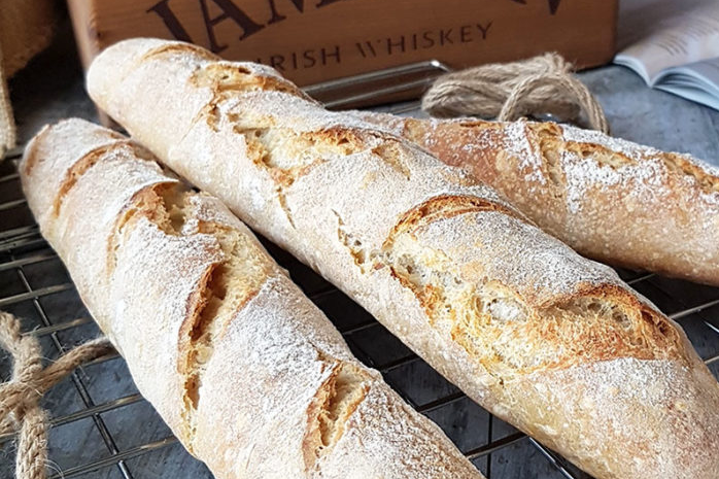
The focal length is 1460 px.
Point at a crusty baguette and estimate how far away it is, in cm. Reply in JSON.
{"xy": [441, 272], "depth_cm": 53.8}
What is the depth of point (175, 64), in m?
0.65
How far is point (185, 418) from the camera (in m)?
0.51
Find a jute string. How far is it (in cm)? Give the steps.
Location: (517, 93)
Opposite edges: (426, 91), (593, 95)
Span in pixels = √((593 - 426)² + (95 - 91)²) = 167 px
Physical span ≈ 8.0 cm
Distance = focal length · physical span / span in pixels = 1460 · 8.0 / 167 = 69.9 cm
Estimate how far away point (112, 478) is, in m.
0.53
